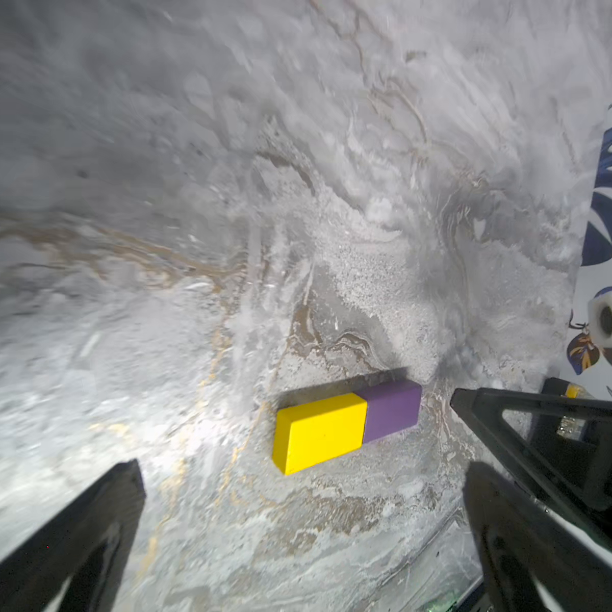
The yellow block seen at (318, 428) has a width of three centimetres.
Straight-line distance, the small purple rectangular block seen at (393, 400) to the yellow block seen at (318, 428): seven centimetres.
